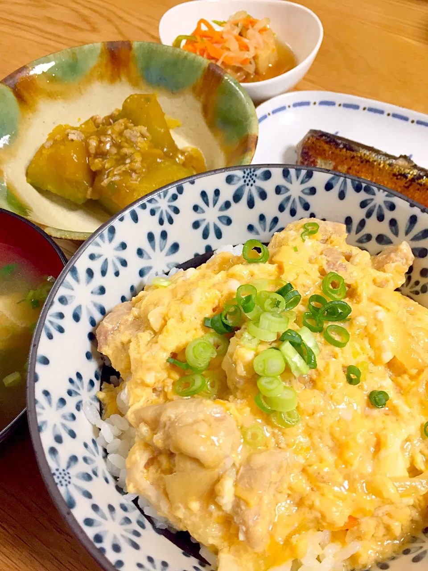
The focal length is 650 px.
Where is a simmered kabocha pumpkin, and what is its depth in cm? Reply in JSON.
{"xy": [114, 156], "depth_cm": 38.0}
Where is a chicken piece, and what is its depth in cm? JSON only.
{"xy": [189, 429], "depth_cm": 21.7}
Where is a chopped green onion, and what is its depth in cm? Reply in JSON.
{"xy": [294, 359], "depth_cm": 23.4}
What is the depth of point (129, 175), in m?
0.367
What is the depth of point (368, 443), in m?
0.230
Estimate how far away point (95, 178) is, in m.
0.379
